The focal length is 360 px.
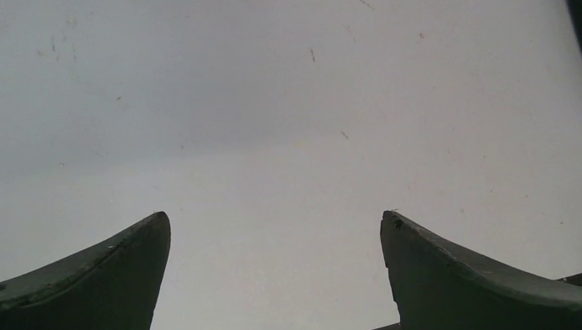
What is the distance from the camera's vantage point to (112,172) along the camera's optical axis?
254 mm

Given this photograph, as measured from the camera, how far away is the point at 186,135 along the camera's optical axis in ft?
0.882

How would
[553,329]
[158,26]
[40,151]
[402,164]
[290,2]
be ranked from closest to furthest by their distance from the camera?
[553,329], [40,151], [158,26], [290,2], [402,164]

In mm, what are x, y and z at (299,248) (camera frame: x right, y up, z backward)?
(7, -68, -292)

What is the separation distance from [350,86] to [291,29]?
0.067m

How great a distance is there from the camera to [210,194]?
27.3 centimetres

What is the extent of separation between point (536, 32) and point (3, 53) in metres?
0.452

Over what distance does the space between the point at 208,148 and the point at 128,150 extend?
0.187ft

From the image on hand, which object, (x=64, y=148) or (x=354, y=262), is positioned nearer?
(x=64, y=148)

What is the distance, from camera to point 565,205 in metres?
0.368

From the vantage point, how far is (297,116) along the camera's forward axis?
11.51 inches

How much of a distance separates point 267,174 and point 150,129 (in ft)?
0.307

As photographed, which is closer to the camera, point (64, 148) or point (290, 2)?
point (64, 148)

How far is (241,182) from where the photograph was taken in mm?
280

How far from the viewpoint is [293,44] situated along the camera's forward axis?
0.292 m

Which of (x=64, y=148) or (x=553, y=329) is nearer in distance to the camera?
(x=553, y=329)

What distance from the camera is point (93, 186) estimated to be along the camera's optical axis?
25.1 cm

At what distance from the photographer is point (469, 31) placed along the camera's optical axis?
0.338 meters

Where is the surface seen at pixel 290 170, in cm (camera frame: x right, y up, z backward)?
(-0.1, -0.5, -29.1)

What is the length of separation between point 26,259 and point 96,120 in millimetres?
107

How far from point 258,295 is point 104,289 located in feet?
0.678

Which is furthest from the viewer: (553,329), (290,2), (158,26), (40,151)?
(290,2)

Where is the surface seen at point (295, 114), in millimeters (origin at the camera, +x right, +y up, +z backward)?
(3, 40, -292)
